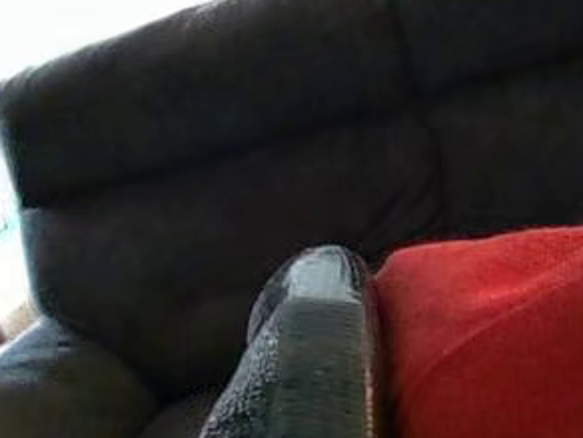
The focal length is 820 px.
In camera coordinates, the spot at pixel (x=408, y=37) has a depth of 95.2 cm.
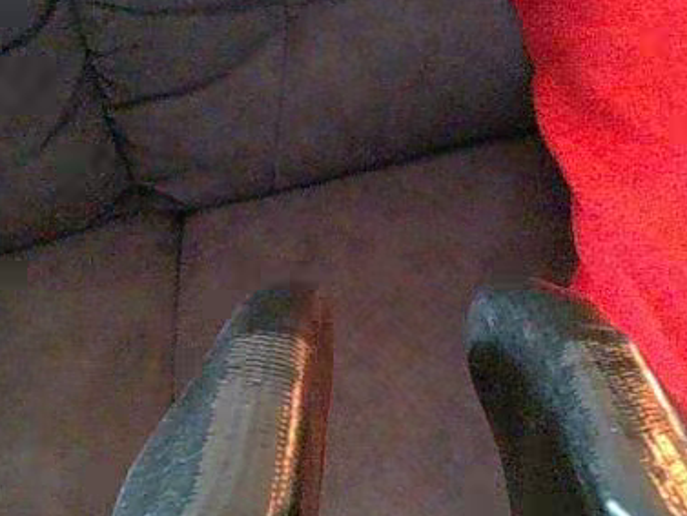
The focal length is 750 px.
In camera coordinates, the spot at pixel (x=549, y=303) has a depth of 8.0 cm.
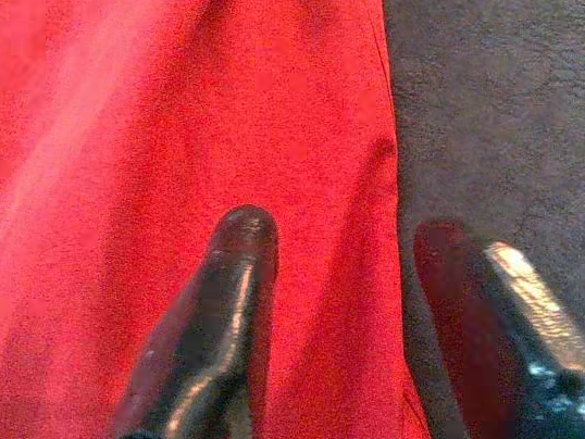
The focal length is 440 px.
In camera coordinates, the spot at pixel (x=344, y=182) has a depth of 13.9 cm.
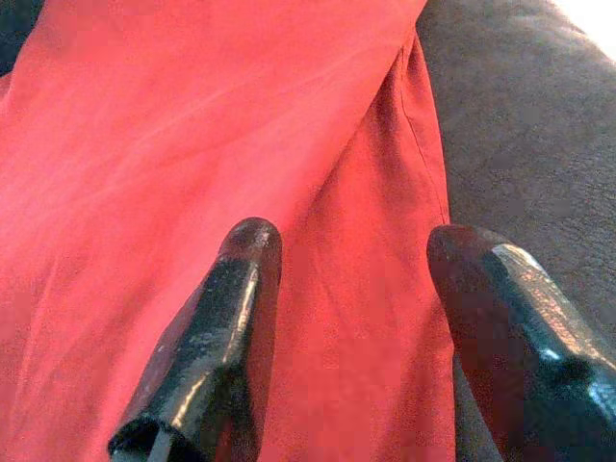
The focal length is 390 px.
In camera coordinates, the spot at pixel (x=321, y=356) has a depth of 13.4 cm.
